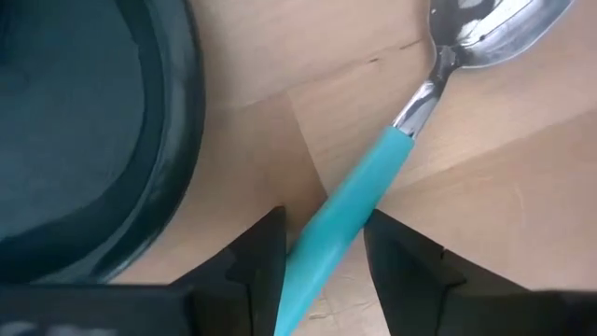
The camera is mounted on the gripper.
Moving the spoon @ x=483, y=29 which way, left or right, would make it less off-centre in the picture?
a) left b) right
a
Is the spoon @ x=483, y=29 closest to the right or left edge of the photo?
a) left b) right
b
